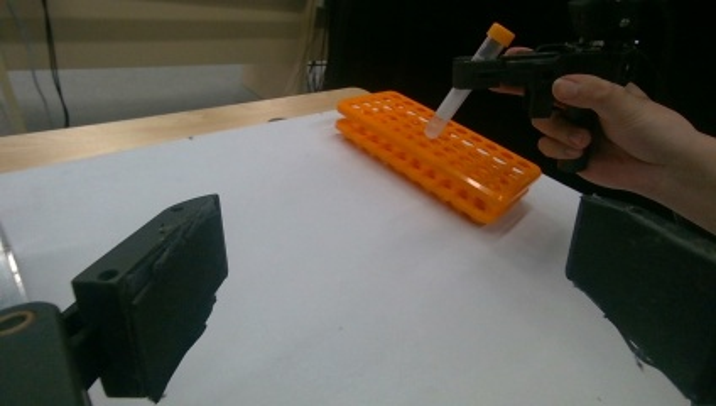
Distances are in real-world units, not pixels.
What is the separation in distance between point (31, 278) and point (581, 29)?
0.45 m

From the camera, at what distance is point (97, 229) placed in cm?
28.2

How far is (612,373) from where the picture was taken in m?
0.28

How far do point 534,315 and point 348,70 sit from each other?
1.37 meters

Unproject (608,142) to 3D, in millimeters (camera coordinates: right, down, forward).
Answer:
(221, -53, 320)

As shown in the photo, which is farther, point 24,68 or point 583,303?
point 24,68

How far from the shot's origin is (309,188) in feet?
1.28

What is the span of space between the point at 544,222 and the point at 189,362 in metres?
0.40

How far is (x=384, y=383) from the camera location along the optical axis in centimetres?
23.5

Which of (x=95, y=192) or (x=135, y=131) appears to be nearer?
(x=95, y=192)

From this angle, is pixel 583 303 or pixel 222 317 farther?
pixel 583 303

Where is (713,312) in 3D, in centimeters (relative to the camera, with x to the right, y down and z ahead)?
(6.3, 1.9, 6.4)

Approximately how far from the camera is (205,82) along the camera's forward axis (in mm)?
2214

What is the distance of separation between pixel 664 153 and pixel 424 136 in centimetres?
22.7

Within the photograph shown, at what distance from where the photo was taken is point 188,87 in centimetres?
210.6

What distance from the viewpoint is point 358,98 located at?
1.624 ft

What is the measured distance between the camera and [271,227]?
1.079 feet

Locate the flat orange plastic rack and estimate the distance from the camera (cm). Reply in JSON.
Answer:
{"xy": [439, 153], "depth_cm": 41.6}
